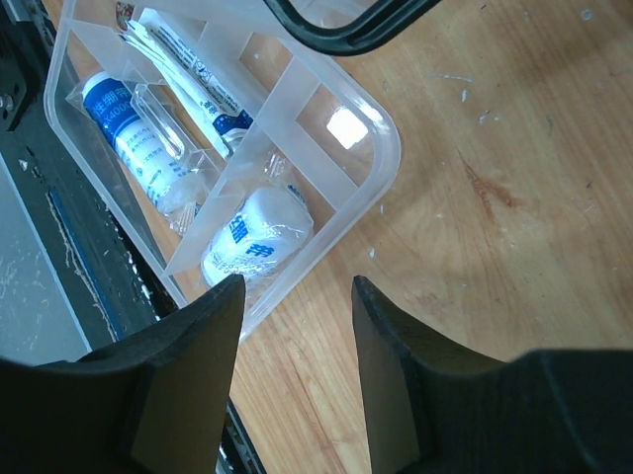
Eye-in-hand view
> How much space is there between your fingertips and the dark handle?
9.7 cm.
